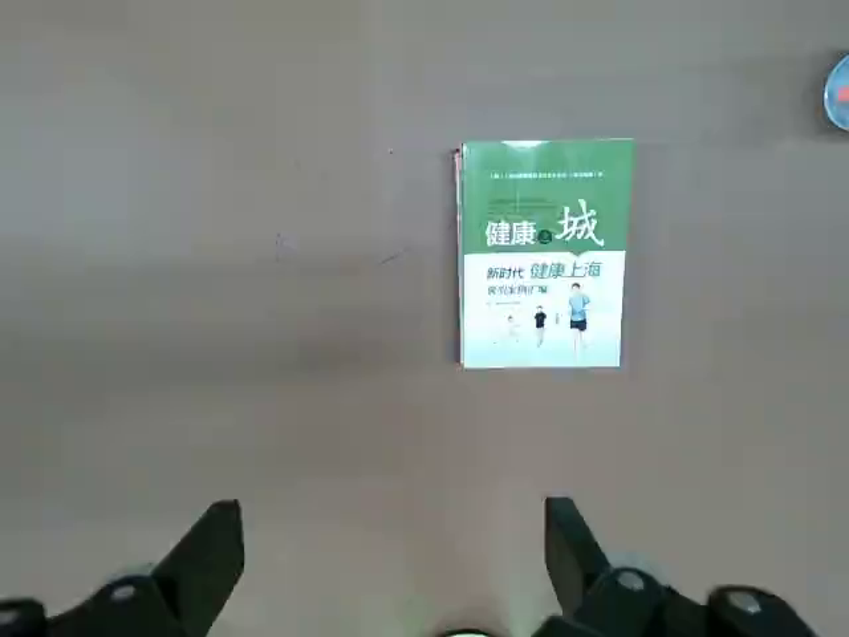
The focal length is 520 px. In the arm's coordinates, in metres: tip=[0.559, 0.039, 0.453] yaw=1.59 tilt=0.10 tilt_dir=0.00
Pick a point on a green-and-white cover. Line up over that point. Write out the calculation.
Green-and-white cover: pixel (544, 205)
Spot straight below the gripper: (420, 284)
Offset right in the picture ≈ 0.131 m
Offset up in the picture ≈ 0.088 m
Picture right, in the arm's axes = (cos(yaw), sin(yaw)) = (cos(1.59), sin(1.59)) = (-0.019, 1.000)
Picture up, in the arm's axes = (-sin(yaw), cos(yaw)) = (-1.000, -0.019)
Move = offset right * picture right + offset up * picture up = 0.131 * (-0.019, 1.000) + 0.088 * (-1.000, -0.019) = (-0.090, 0.129) m
New position = tip + move = (0.559, 0.039) + (-0.090, 0.129) = (0.469, 0.168) m
Distance to move = sqrt((-0.090)^2 + 0.129^2) = 0.157 m
Already lined up (within 0.02 m)? 0.157 >= 0.02, so no
